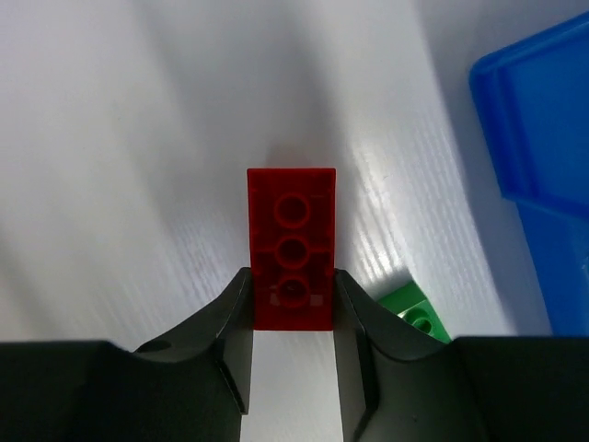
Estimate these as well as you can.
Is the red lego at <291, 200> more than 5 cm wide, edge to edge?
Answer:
no
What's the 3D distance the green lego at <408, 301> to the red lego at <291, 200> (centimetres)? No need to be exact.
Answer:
6 cm
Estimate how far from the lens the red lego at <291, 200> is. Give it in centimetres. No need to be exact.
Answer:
13 cm
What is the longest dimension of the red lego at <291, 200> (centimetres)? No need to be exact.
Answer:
6 cm
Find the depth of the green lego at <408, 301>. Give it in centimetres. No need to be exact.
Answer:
15 cm
